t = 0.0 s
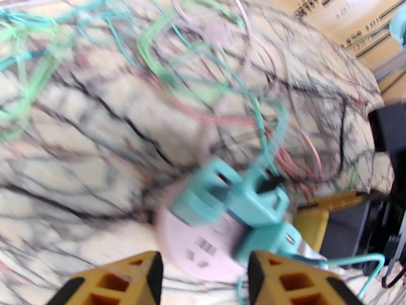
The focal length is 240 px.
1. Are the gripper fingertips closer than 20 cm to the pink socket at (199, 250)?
Yes
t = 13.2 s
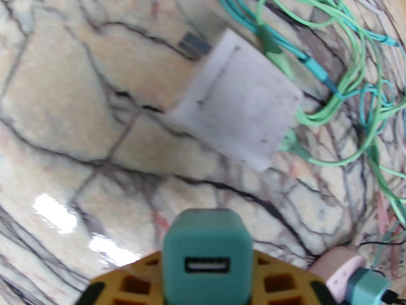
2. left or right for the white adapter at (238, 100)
Right
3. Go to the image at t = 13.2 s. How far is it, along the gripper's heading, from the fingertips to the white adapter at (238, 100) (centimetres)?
Roughly 4.4 cm
